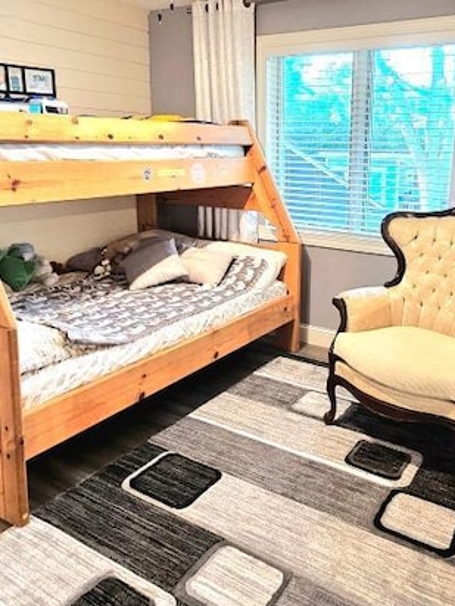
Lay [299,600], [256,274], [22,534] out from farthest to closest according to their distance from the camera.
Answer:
1. [256,274]
2. [22,534]
3. [299,600]

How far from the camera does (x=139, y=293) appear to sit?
3304 millimetres

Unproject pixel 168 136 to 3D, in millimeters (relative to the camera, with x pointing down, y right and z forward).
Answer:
(-934, -307, 2807)

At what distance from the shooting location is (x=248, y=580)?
1.87 metres

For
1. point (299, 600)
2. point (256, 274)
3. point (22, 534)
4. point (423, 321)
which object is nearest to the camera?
point (299, 600)

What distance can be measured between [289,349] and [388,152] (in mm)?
1496

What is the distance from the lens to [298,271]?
348 cm

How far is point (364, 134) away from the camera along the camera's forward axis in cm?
317

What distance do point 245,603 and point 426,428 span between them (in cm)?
130

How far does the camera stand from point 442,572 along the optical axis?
5.96 feet

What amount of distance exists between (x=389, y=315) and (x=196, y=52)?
2.28 meters

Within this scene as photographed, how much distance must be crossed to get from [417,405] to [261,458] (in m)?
0.74

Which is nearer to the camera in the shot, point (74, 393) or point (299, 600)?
point (299, 600)

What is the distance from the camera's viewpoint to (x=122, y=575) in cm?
193

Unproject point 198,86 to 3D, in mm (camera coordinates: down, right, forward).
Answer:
(-1582, -198, 3599)

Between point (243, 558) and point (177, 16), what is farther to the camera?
point (177, 16)

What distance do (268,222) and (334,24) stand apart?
56.3 inches

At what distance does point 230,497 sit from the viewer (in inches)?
87.9

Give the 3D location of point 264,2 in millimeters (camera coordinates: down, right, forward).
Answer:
(-2074, 253, 3271)

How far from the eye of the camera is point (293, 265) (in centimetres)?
348

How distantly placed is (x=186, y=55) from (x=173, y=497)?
304 cm

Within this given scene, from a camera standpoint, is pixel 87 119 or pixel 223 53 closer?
pixel 87 119

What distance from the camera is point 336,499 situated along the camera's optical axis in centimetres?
218
